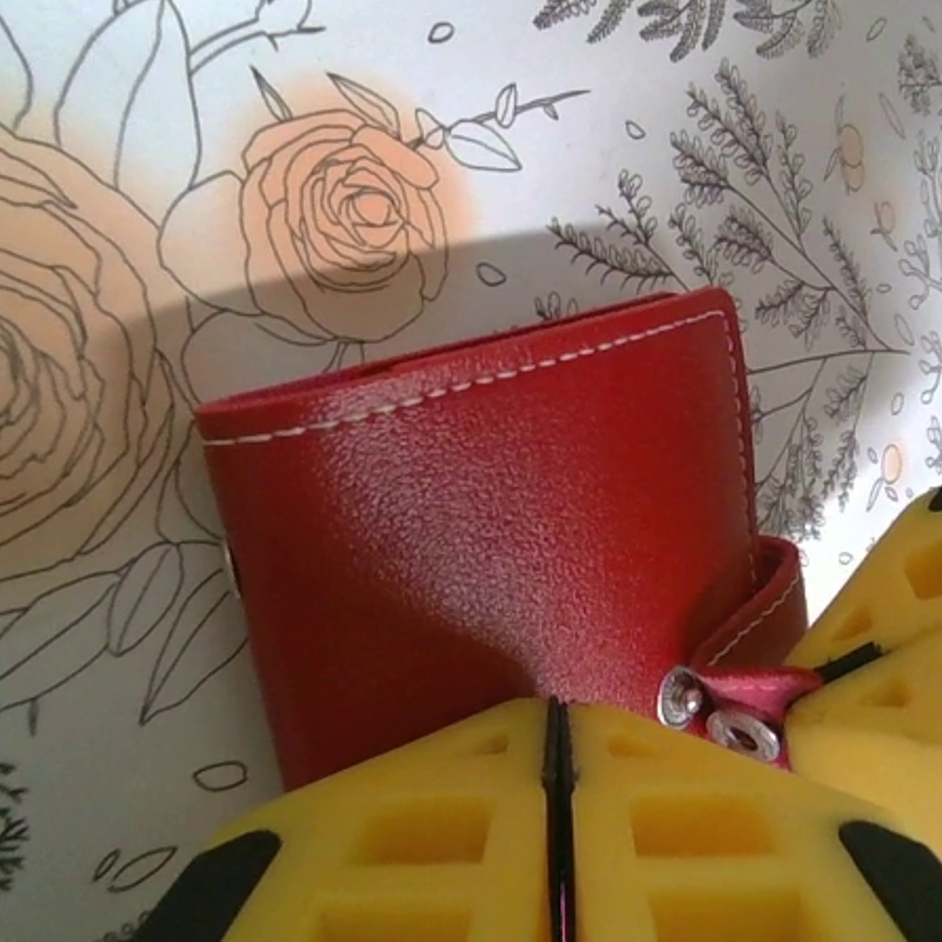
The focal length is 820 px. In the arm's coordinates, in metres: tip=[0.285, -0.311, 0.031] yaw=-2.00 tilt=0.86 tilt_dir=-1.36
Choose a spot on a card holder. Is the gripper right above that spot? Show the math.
Card holder: pixel (473, 525)
Going straight down, the gripper lands at: (471, 707)
Gap right in the image ≈ -0.011 m
Gap up in the image ≈ 0.025 m
Image right, in the arm's axes = (cos(yaw), sin(yaw)) = (cos(-2.00), sin(-2.00)) = (-0.416, -0.909)
Image up, in the arm's axes = (-sin(yaw), cos(yaw)) = (0.909, -0.416)
Move = gap right * image right + gap up * image up = -0.011 * (-0.416, -0.909) + 0.025 * (0.909, -0.416) = (0.027, 0.000) m
New position = tip + move = (0.285, -0.311) + (0.027, 0.000) = (0.312, -0.311) m
Distance to move = sqrt(0.027^2 + 0.000^2) = 0.027 m
Lined up (within 0.02 m)? 0.027 >= 0.02, so no
